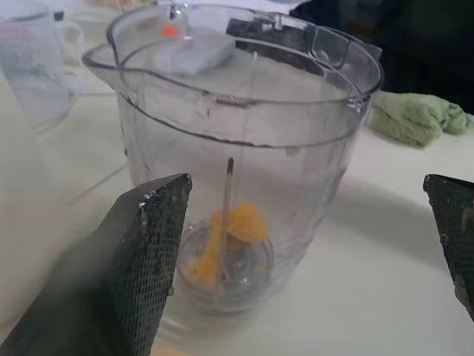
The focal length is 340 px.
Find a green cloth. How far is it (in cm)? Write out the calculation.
Pixel: (419, 116)
Edges: (417, 146), (422, 95)
Apparent span = sqrt((422 - 417)**2 + (146 - 95)**2) = 51 px
True span ~ 7.3 cm
Depth = focal length * true span / apparent span = 340 * 7.3 / 51 = 48.7 cm
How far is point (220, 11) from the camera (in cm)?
19.8
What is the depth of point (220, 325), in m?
0.233
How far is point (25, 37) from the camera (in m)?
0.351
